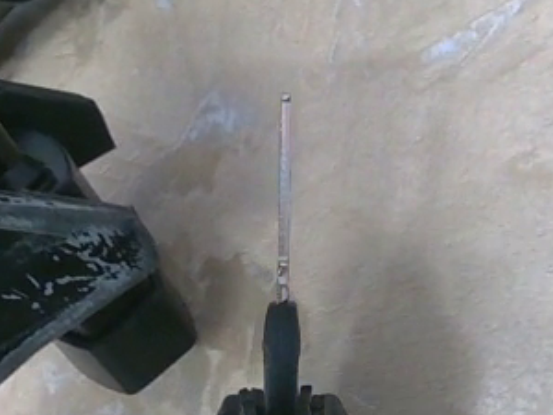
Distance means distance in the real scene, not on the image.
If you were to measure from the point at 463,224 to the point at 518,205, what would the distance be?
0.011m

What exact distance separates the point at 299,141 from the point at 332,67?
0.70 inches

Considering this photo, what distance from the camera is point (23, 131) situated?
0.187 m

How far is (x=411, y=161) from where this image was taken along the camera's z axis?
6.28 inches

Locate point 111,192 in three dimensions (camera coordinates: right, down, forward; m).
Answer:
(-0.046, -0.004, 0.224)

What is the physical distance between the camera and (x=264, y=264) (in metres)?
0.180

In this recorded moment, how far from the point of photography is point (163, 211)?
208 millimetres

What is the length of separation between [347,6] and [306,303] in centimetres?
6.7

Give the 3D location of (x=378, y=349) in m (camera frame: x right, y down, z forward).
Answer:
(0.020, 0.028, 0.155)

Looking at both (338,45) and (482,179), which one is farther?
(338,45)

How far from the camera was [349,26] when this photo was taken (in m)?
0.178

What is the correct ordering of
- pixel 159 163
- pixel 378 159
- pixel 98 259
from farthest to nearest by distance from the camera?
pixel 159 163 > pixel 378 159 > pixel 98 259

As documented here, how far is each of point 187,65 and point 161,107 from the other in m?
0.014

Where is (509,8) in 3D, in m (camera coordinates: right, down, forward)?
(0.044, -0.038, 0.152)

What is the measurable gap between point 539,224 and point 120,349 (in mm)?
86

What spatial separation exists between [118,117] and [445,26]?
105 mm

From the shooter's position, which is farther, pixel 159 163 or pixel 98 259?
pixel 159 163

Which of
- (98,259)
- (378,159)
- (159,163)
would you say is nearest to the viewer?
(98,259)

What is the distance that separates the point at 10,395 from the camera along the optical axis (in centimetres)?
23.7

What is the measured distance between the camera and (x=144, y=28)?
231 millimetres

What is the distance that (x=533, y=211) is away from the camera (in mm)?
140

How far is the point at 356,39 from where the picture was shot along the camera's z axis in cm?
17.6
